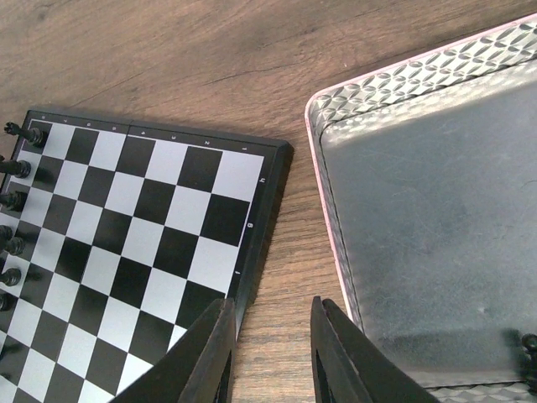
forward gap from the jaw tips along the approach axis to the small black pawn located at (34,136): 228mm
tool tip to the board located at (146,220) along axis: 148mm
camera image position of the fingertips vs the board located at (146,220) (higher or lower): lower
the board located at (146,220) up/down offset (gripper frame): 48mm down
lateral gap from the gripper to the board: 96mm to the left
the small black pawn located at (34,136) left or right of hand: left
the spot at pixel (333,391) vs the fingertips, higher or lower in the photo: lower
